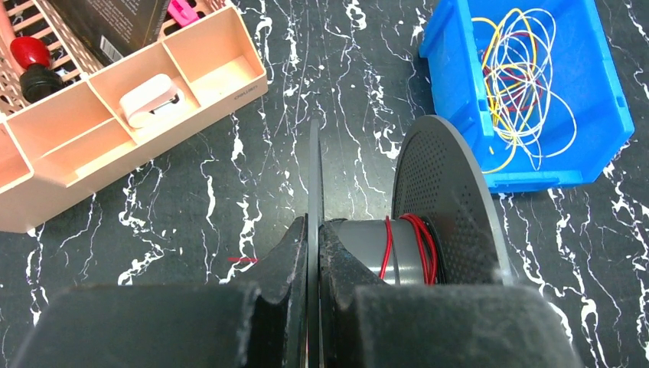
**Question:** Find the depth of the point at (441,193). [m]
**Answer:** 0.155 m

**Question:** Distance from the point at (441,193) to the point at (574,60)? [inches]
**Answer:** 13.3 in

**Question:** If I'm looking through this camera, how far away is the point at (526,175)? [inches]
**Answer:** 14.0 in

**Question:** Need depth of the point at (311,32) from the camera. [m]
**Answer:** 0.449 m

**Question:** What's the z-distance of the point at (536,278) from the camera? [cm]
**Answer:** 38.6 cm

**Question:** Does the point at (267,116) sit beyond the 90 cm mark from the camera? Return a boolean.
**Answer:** False

